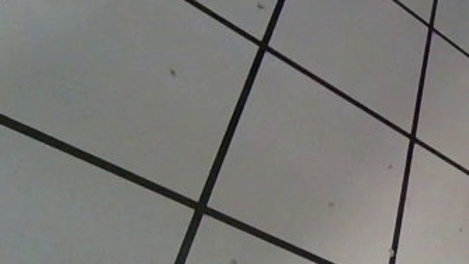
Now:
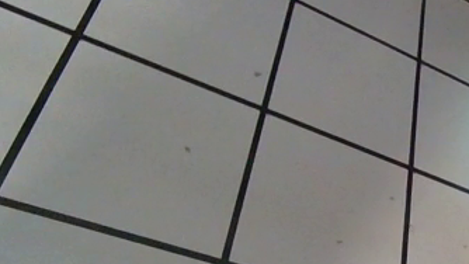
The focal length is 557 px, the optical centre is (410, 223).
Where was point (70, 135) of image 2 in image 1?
[35, 30]
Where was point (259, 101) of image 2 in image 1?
[259, 36]
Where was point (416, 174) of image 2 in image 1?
[417, 146]
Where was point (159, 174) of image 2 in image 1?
[136, 95]
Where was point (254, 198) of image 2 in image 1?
[243, 141]
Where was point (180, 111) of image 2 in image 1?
[169, 29]
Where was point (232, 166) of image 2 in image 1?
[221, 101]
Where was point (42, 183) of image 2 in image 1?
out of view
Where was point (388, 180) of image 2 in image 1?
[388, 146]
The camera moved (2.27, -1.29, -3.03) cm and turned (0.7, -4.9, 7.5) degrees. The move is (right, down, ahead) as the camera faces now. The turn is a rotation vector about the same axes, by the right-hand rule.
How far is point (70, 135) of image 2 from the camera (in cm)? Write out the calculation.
Same point in image 1: (35, 30)
Lens distortion: too large to triangulate
Depth by eye ≈ 25.9 cm
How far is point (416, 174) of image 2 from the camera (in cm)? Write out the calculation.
Same point in image 1: (417, 146)
Lens distortion: small
Corrected for the turn = (417, 146) rotated by (-0.7, 4.9, -7.5) degrees = (455, 149)
Shift in x = 455 − 416 = 39 px
Pixels from centre = 455 − 410 = 45 px
Depth = (focal length × move right − pixels from centre × move ahead) / shift = (557 × 2.27 − 45 × (-3.03)) / 39 = (1264.39 − (-136.35)) / 39 = 1400.74 / 39 = 35.9 cm
